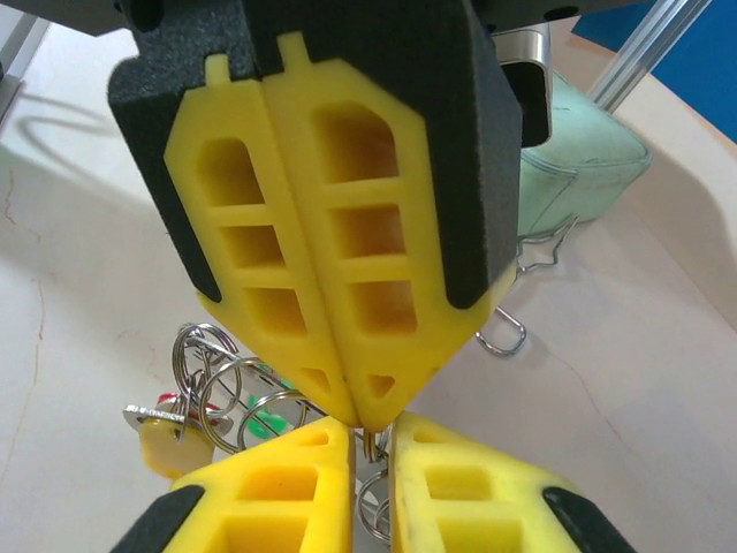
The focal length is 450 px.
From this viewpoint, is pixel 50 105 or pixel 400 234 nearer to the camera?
pixel 400 234

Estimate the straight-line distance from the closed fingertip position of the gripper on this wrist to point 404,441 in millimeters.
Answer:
18

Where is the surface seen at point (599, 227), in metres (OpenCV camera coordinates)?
(0.285, -0.060, 0.551)

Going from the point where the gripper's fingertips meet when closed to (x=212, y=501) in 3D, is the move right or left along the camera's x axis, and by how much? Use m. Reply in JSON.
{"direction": "left", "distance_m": 0.022}

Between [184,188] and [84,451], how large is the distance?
0.611ft

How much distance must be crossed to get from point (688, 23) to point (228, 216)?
79.7cm

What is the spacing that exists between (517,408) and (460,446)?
255mm

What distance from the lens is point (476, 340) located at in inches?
13.25

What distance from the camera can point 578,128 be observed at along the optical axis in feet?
1.519

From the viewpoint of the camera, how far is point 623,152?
0.484 meters

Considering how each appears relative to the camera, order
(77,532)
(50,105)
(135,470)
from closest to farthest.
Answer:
(77,532) → (135,470) → (50,105)

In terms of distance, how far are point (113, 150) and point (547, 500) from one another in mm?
352

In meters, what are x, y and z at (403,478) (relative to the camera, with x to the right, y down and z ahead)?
(0.006, 0.030, 0.066)

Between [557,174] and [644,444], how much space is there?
8.92 inches

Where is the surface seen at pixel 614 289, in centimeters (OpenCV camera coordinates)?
(25.7, 1.4, 46.6)

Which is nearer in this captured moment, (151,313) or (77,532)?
(77,532)

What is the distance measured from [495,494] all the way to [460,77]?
0.192 ft

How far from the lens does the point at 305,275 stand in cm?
6.6

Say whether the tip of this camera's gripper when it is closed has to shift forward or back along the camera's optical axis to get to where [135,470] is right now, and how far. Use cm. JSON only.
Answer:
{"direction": "forward", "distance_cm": 10.4}

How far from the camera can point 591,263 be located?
0.483 m

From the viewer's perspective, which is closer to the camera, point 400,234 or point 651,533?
point 400,234

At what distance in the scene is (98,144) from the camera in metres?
0.318

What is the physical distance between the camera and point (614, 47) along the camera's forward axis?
0.657 m

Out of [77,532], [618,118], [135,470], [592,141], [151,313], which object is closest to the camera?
[77,532]

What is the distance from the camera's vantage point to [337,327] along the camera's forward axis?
0.070 metres

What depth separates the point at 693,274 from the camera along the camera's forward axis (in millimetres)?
570

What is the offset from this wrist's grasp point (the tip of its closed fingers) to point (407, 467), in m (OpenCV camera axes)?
(0.005, -0.004, -0.025)
